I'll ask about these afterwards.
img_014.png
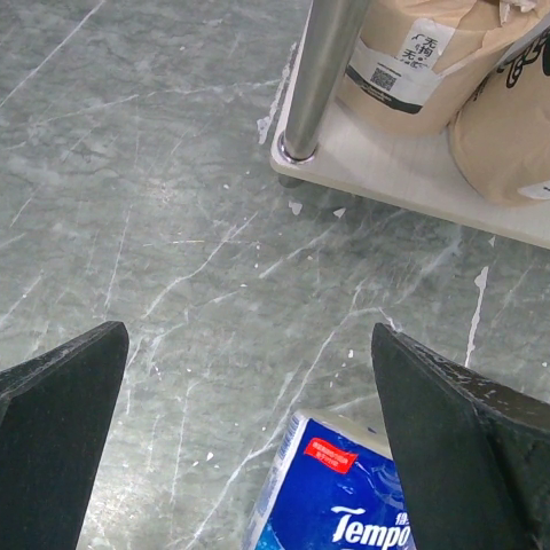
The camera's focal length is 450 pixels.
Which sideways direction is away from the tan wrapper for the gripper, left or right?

left

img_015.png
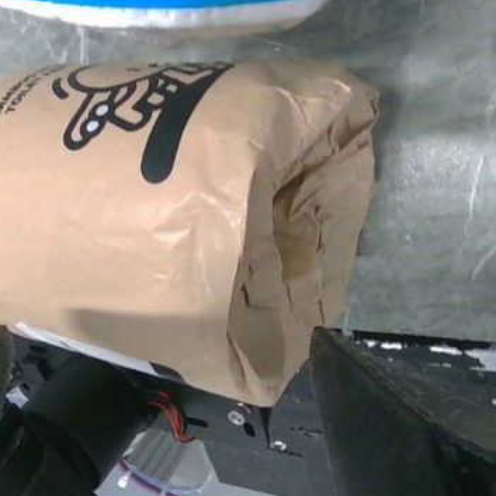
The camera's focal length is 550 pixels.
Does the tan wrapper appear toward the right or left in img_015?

left

